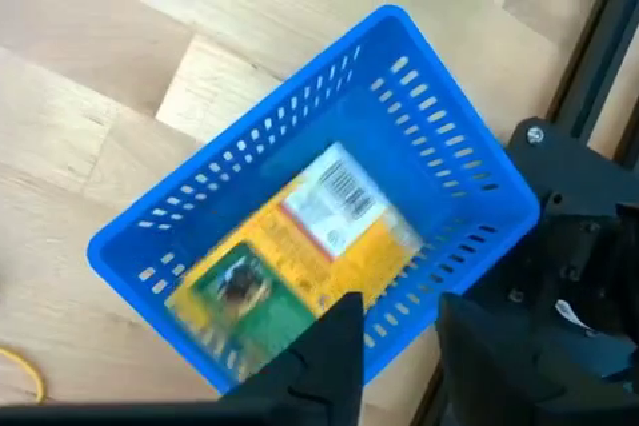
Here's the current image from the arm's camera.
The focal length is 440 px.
How far should I advance the hand so its fingertips are level with the blue bin seen at (x=374, y=98)?
A. 13.9 cm B. 9.5 cm
=> A. 13.9 cm
What's the left-right separation from the fingertips to the blue bin seen at (x=374, y=98)?
=> left: 0.6 cm
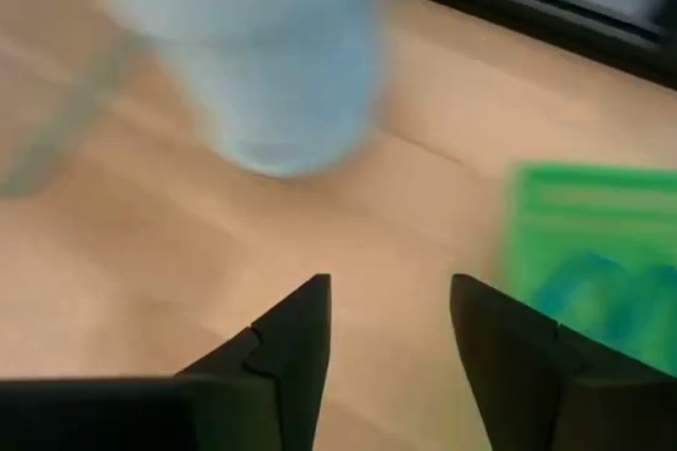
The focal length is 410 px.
How far should I advance the hand so its fingertips are level with the green basket seen at (x=637, y=217)?
A. 8.3 cm B. 3.9 cm
=> A. 8.3 cm
What's the left-right separation from the fingertips to the green basket seen at (x=637, y=217)?
A. left: 12.0 cm B. right: 12.0 cm
=> B. right: 12.0 cm
